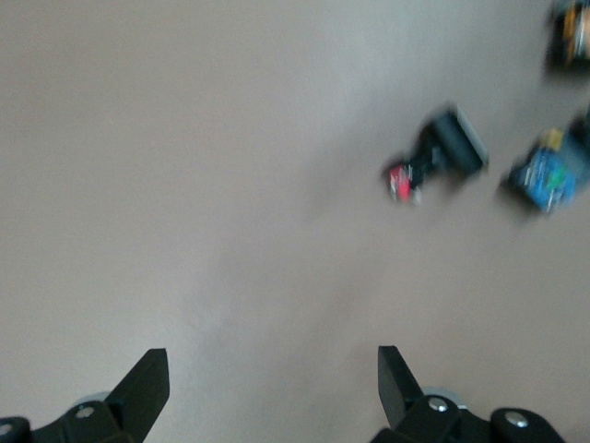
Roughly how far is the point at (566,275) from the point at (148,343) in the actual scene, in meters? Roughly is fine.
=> 0.34m
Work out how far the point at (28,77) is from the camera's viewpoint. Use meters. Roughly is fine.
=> 0.28m
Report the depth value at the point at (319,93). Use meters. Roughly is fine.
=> 0.27m
